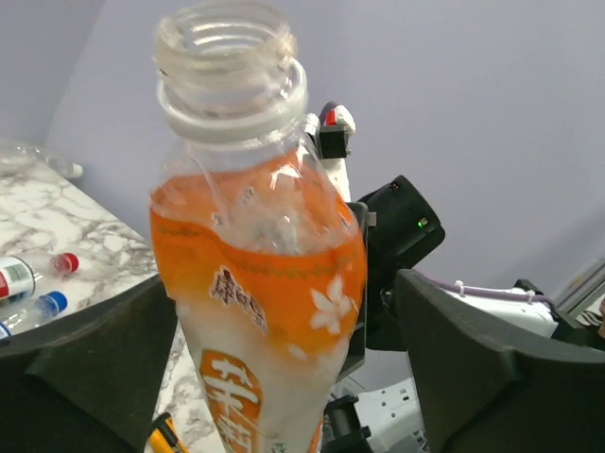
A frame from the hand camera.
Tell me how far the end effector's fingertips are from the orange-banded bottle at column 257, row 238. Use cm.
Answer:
around 6.6cm
